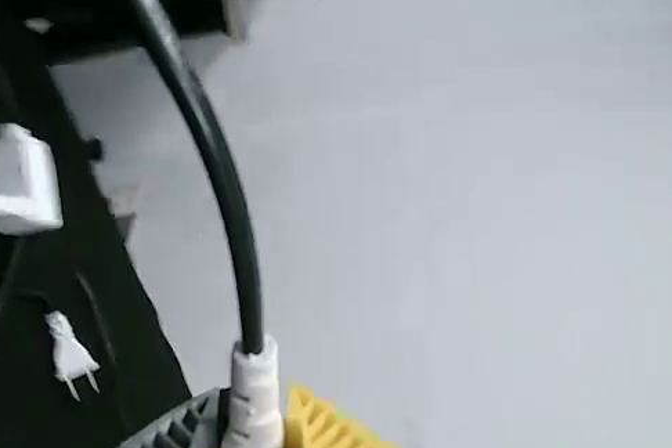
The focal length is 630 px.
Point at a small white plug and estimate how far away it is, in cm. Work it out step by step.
Pixel: (72, 357)
Opposite edges: (54, 365), (83, 345)
Span in pixels = √((83 − 54)² + (365 − 345)²) = 35 px
Real span ≈ 2.1 cm
Distance = focal length × real span ÷ span in pixels = 630 × 2.1 ÷ 35 = 37.8 cm
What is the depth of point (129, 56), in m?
1.614
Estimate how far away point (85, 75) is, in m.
1.631
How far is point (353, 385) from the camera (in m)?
1.044
